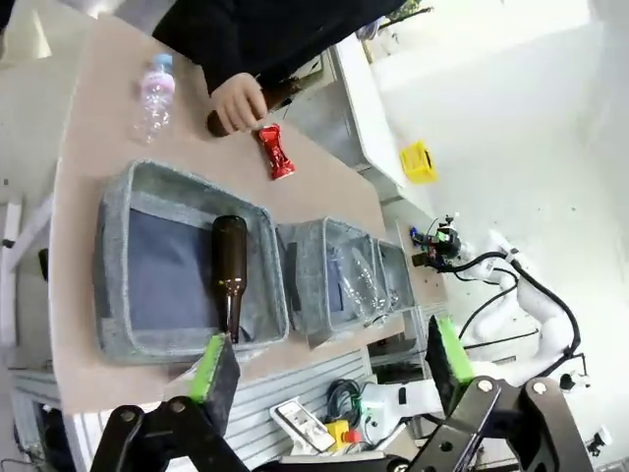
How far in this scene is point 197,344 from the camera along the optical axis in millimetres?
460

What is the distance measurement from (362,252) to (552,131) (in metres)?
3.285

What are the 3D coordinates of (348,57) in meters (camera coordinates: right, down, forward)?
(0.180, -0.994, 1.751)

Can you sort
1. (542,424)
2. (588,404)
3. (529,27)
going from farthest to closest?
1. (588,404)
2. (529,27)
3. (542,424)

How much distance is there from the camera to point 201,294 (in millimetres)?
503

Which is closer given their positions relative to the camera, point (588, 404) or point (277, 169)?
point (277, 169)

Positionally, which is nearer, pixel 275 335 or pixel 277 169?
pixel 275 335

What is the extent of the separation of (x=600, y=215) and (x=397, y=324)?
2.974 meters

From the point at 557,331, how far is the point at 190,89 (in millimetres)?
1084

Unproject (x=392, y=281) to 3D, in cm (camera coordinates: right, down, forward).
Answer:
(27.4, 14.2, 123.6)

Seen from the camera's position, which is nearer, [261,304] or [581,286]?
[261,304]

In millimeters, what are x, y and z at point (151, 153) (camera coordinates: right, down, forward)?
(-246, -132, 489)

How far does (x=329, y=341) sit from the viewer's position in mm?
728

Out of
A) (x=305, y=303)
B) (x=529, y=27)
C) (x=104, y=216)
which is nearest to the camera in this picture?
(x=104, y=216)

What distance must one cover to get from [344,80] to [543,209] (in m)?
2.675

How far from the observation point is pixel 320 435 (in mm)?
736

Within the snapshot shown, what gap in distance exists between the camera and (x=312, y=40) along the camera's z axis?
2.287ft

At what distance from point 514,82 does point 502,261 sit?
179.1cm

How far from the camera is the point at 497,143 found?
3.142 metres

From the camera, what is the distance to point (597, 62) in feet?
5.885

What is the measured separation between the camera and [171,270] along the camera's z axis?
0.466 metres

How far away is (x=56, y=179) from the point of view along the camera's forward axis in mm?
348

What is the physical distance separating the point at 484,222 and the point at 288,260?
10.828 ft
